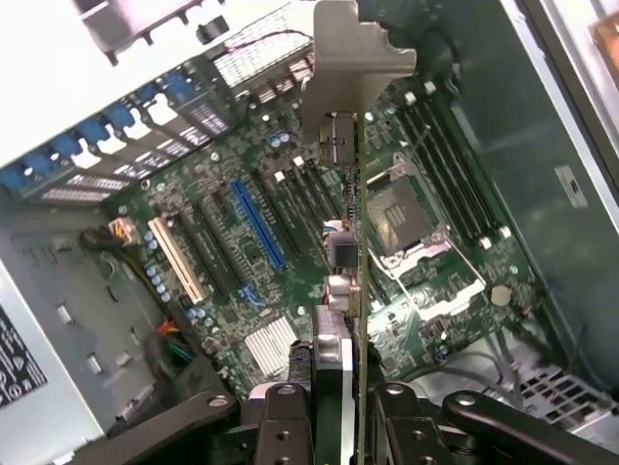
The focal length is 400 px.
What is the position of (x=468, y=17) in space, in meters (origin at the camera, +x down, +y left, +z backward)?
(-0.143, -0.106, -0.266)

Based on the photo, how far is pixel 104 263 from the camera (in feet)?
1.098

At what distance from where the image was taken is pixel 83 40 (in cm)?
38.5

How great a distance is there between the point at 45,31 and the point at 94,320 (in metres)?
0.290

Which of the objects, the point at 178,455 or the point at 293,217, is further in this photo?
the point at 293,217

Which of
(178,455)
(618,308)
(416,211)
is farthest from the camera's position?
(416,211)

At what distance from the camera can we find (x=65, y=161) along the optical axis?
0.873 ft

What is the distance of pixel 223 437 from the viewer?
0.304 ft

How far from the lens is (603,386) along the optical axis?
0.358 meters

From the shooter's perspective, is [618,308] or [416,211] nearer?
[618,308]

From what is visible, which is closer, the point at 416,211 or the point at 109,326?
the point at 109,326

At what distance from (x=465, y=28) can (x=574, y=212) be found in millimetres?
147

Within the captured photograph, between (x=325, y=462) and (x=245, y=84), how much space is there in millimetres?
298

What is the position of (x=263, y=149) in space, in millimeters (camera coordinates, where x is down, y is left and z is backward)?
(-77, 42, -373)

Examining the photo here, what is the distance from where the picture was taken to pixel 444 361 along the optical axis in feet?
1.219

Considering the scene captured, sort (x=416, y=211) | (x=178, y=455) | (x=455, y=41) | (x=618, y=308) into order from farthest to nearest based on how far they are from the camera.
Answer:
(x=416, y=211), (x=455, y=41), (x=618, y=308), (x=178, y=455)

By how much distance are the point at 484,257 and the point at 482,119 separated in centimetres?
12.7

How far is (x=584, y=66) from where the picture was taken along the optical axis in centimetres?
38.6

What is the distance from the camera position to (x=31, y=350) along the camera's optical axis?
0.236 meters

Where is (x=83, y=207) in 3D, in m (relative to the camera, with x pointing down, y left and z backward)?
(-0.022, 0.195, -0.348)

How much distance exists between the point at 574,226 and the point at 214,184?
29.3 cm

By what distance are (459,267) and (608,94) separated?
22.3 centimetres

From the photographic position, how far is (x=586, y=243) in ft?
0.884
